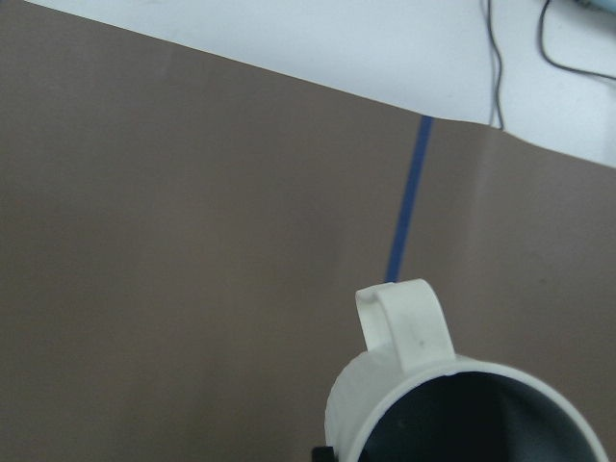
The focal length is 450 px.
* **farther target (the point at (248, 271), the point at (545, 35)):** point at (545, 35)
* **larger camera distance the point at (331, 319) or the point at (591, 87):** point at (591, 87)
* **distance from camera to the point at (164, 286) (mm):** 356
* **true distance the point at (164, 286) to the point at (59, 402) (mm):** 121
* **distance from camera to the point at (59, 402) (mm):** 349
